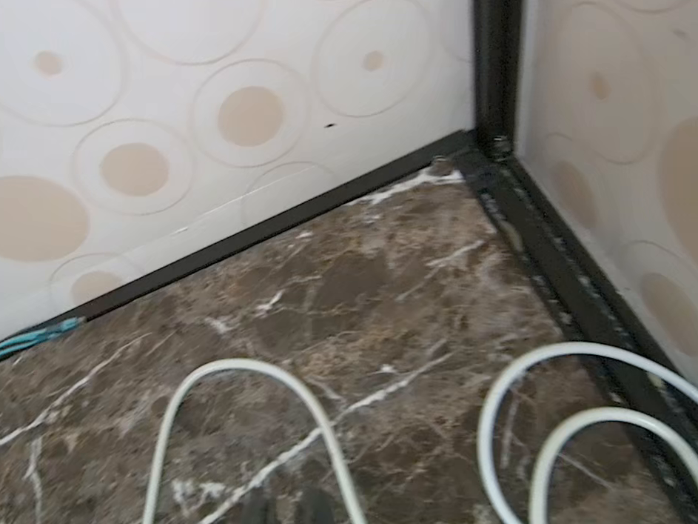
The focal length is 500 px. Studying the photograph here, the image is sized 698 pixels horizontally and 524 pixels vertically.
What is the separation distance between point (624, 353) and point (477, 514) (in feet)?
0.464

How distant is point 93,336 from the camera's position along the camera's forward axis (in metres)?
0.455

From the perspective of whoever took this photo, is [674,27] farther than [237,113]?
No

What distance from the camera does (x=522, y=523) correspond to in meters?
0.312

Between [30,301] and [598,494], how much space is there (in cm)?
51.4

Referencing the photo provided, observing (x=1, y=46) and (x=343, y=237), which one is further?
(x=343, y=237)

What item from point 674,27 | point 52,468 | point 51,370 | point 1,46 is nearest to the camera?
point 674,27

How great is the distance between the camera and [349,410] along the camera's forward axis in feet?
1.224

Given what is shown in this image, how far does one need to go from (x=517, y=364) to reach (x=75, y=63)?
0.360m

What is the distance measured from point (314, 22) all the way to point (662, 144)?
0.239 m

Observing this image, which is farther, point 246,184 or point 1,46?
point 246,184

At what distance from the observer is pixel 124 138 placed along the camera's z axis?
386mm

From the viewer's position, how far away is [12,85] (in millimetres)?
322

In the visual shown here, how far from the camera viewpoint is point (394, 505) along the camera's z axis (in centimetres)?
33.8

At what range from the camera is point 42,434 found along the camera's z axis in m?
0.418

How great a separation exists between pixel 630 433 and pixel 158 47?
1.280 feet

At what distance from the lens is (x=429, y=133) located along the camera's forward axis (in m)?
0.492

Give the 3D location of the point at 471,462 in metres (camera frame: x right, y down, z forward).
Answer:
(0.076, 0.120, 0.341)

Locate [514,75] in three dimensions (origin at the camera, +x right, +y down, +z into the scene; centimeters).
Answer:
(13.5, -14.6, 42.8)

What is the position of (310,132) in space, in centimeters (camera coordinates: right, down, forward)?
(-3.7, -11.1, 44.5)

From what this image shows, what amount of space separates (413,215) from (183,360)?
0.232m

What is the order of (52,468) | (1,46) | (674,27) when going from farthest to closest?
(52,468) → (1,46) → (674,27)

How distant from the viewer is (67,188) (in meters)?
0.403
